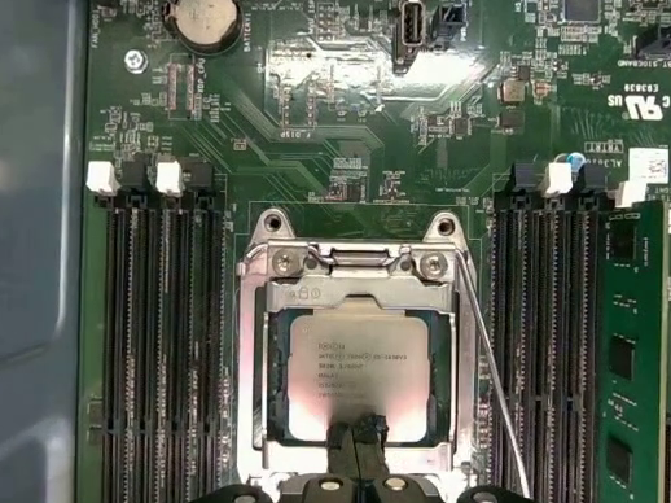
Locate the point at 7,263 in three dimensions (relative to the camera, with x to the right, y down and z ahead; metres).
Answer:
(-0.086, 0.003, 0.131)

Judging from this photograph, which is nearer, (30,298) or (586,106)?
(30,298)

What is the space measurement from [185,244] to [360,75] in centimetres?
7.9

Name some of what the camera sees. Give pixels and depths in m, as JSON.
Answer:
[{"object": "motherboard", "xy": [337, 87], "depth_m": 0.167}, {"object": "green memory stick", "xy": [628, 358], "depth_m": 0.150}, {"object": "thin retention lever", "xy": [498, 377], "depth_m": 0.167}, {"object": "cpu", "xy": [358, 371], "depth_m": 0.153}]

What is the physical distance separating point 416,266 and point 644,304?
2.51 inches

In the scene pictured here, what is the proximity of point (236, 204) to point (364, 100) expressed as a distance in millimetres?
54

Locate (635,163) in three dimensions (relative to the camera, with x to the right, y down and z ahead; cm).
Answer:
(9.9, -2.9, 16.9)

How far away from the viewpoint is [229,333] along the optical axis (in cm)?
16.5

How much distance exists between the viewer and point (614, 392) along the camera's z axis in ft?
0.513

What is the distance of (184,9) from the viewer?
0.160 metres

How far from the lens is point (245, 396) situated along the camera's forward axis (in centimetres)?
16.6

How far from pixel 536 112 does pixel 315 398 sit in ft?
0.380

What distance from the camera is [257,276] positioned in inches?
6.47

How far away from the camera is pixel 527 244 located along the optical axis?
6.50 inches

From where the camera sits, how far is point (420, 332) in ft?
0.520

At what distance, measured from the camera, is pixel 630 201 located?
0.150 m

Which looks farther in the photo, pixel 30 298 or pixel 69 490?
pixel 69 490
